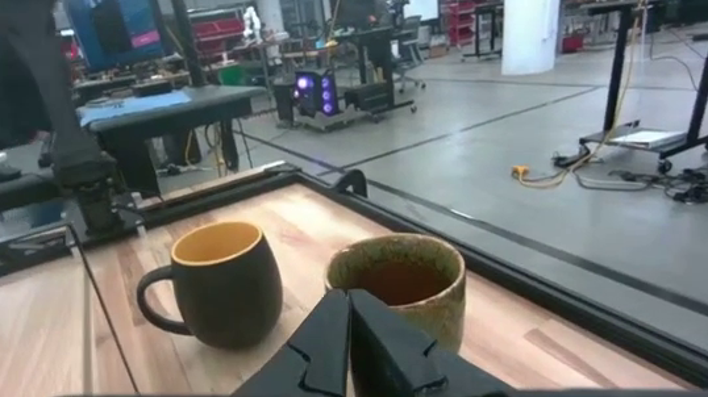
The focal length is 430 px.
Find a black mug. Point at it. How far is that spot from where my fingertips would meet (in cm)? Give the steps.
Where the fingertips would meet: pixel (345, 304), depth ≈ 10.9 cm
Black mug: pixel (221, 272), depth ≈ 37.0 cm
Ahead = object depth - fingertip depth = 37.0 - 10.9 = 26.1 cm
Right of the fingertips ≈ -8.2 cm
Down from the fingertips ≈ 1.7 cm
Total distance = √(ahead² + right² + down²) = √(26.1² + (-8.2)² + 1.7²) = 27.4 cm
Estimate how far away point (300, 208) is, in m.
0.738
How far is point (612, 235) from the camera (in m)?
2.196
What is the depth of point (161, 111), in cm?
108.7
